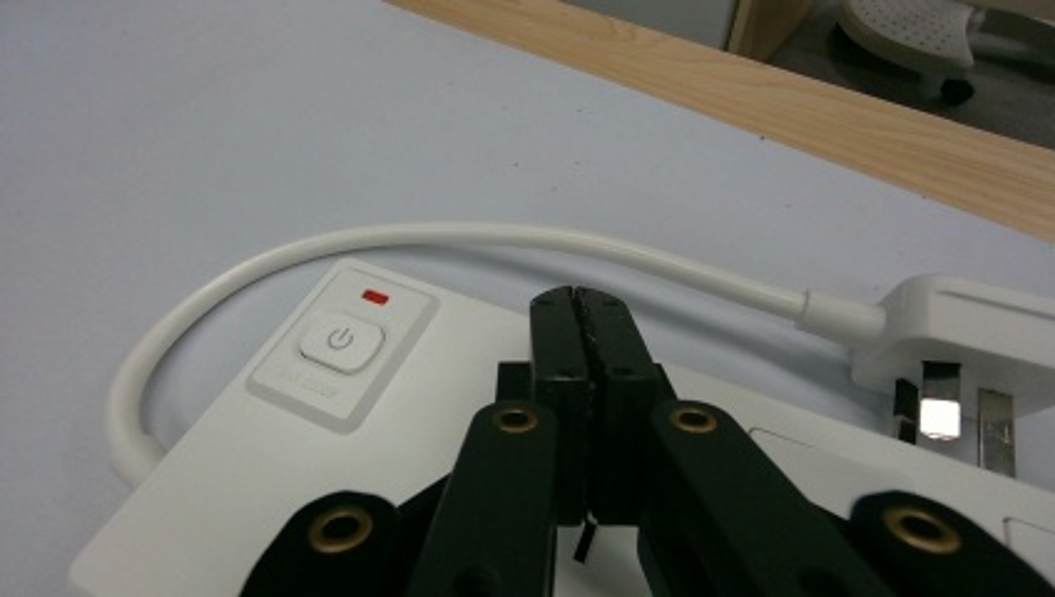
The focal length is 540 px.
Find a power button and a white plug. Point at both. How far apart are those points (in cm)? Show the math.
Power button: pixel (342, 342), depth: about 11.9 cm
White plug: pixel (971, 324), depth: about 11.1 cm
Offset in the image plane: about 13.3 cm
Depth offset = 11.9 - 11.1 = 0.8 cm
Total distance = sqrt(offset in the image plane^2 + depth offset^2) = sqrt(13.3^2 + 0.8^2) = 13.3 cm
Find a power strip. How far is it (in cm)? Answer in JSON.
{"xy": [332, 419], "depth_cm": 10.9}
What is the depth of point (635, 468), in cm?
6.9
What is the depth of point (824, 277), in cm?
16.3
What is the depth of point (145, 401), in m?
0.14
